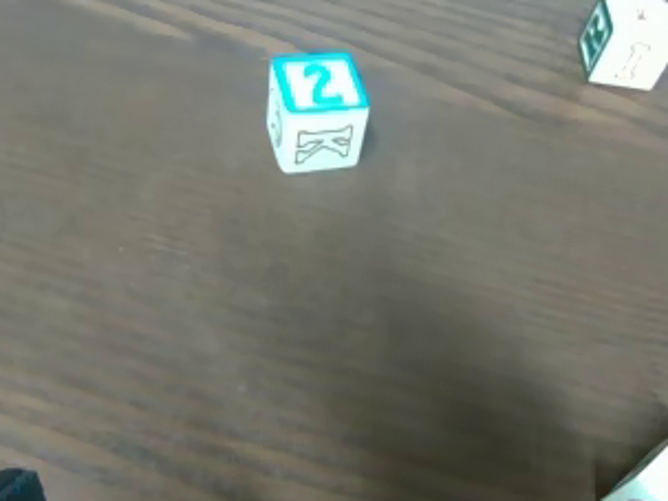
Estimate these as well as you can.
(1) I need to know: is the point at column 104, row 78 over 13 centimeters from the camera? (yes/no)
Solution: Yes
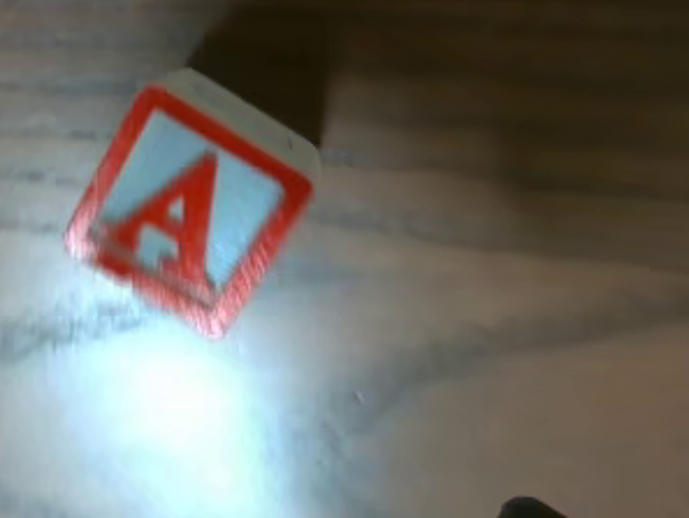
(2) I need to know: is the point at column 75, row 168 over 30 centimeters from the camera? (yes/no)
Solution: No
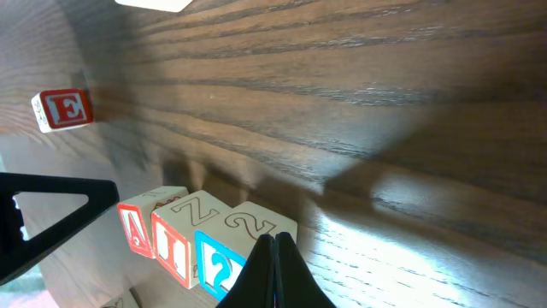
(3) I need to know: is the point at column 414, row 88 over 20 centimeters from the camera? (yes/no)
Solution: No
